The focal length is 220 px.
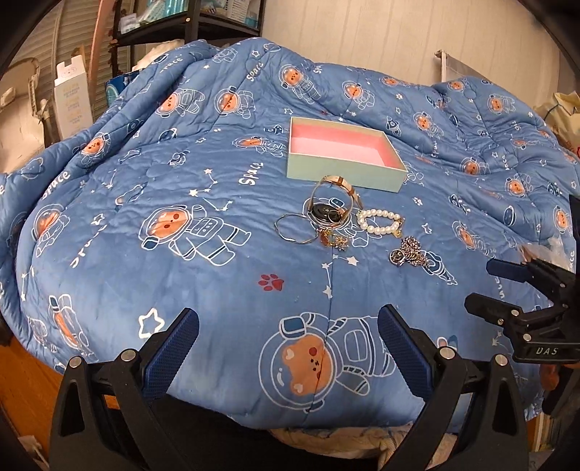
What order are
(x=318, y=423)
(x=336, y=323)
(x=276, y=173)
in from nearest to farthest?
(x=318, y=423)
(x=336, y=323)
(x=276, y=173)

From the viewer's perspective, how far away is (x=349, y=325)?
0.565 feet

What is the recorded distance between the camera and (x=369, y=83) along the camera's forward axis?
53.1 centimetres

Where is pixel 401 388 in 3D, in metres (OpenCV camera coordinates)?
(0.091, 0.117, 0.136)

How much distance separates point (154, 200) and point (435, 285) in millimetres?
369

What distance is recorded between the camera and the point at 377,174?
0.327 m

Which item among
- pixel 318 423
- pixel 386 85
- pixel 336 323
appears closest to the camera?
pixel 318 423

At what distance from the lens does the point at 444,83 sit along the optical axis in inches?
21.98

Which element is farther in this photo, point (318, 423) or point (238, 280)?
point (238, 280)

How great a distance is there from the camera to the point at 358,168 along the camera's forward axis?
32.1cm

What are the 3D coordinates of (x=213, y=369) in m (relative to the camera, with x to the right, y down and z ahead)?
(-0.056, 0.092, 0.138)

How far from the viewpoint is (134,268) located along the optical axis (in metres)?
0.179

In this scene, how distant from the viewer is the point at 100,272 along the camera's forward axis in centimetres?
16.4

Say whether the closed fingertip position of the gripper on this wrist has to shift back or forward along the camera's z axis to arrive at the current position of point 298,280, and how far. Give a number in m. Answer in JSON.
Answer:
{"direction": "forward", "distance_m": 0.070}

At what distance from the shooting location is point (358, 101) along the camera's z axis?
0.528m

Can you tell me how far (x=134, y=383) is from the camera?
0.155ft

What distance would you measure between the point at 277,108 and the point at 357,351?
573 mm

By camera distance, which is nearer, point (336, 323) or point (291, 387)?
point (291, 387)

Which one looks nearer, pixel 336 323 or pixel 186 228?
pixel 336 323

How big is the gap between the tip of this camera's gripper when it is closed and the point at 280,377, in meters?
0.060

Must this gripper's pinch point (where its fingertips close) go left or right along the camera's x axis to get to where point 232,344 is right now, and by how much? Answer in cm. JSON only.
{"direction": "left", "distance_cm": 4.2}

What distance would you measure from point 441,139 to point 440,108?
0.449ft

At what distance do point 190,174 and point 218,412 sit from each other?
315 millimetres

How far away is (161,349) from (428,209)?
0.407 metres

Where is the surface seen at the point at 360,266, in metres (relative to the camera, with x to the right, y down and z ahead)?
(0.075, 0.024, 0.226)

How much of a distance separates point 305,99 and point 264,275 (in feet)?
1.788

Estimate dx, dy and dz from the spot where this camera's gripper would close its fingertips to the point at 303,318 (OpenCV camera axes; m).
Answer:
(0.012, 0.025, 0.042)
